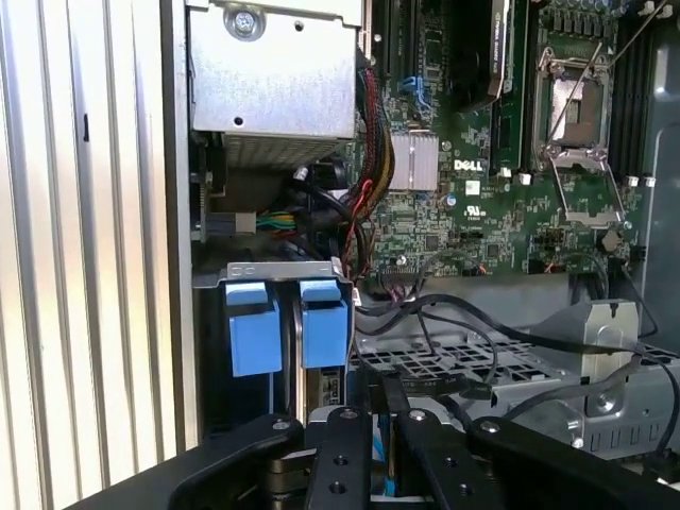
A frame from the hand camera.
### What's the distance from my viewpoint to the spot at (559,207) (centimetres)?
It's 37.3 centimetres away.

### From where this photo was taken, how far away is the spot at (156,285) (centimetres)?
Its depth is about 31.6 centimetres.

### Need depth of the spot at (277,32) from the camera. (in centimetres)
Maybe 15.6 centimetres.

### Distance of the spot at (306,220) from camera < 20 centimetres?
No.

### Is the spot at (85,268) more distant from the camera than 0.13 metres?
Yes.

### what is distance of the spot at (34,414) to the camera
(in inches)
Around 11.8 inches.

